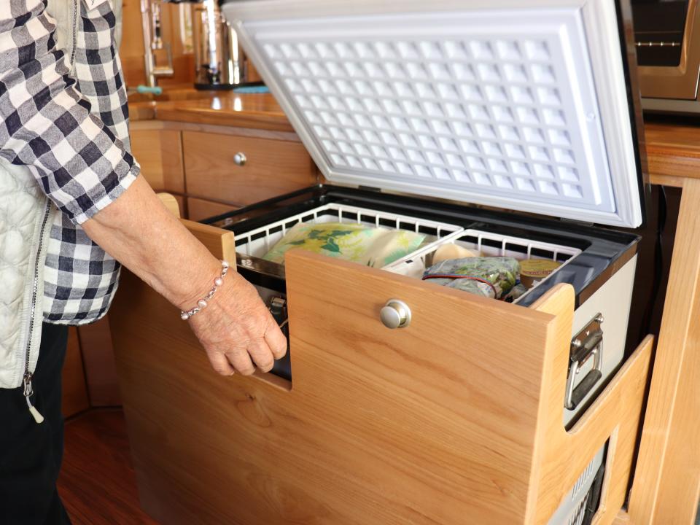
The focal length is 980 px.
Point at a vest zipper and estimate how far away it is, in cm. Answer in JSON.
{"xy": [33, 314], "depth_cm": 109.6}
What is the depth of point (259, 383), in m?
1.180
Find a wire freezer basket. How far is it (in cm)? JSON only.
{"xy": [345, 216], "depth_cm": 148.0}
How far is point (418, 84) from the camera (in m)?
1.194
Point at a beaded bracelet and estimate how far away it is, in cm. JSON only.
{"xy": [208, 296], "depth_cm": 108.2}
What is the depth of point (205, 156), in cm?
171.5
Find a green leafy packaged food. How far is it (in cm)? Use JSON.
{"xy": [348, 243], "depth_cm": 133.1}
